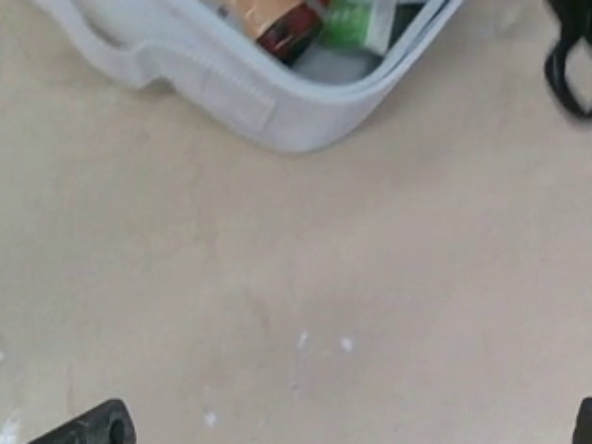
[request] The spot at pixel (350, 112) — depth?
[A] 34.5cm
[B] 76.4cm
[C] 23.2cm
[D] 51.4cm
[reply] A
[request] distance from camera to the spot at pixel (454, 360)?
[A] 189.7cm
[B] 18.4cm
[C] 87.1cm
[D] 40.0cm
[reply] D
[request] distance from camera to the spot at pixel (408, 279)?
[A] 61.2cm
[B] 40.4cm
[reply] B
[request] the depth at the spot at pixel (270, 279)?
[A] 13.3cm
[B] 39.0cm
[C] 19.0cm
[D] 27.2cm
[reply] B
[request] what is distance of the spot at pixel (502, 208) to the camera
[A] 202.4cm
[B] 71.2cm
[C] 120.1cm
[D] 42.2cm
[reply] D
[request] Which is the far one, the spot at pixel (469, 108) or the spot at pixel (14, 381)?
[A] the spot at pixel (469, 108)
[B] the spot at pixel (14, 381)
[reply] A
